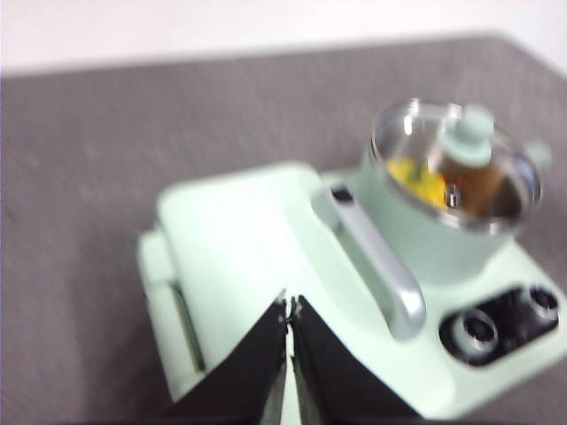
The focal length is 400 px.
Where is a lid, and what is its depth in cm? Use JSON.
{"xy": [481, 192], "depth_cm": 39.8}
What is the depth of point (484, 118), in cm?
34.7
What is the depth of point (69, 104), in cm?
56.8
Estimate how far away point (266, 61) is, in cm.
73.1
